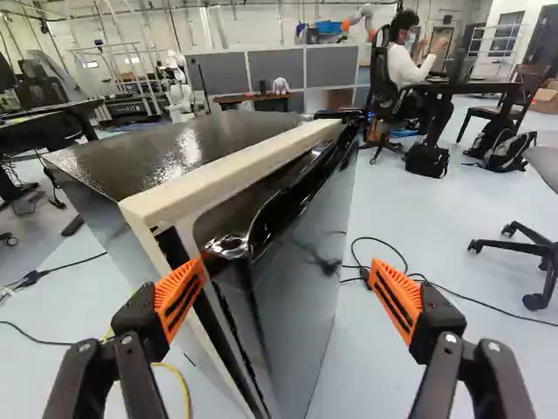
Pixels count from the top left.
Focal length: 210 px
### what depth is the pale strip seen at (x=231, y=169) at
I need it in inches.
The pale strip seen at (x=231, y=169) sits about 9.3 inches away.

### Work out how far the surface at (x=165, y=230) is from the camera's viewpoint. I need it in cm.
It's roughly 18.9 centimetres from the lens.

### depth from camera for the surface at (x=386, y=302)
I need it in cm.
It's about 15.2 centimetres away.

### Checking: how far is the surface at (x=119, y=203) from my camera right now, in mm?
Around 194 millimetres.

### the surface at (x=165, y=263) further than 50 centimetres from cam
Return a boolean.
False

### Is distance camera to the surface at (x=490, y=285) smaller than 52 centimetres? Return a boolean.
False

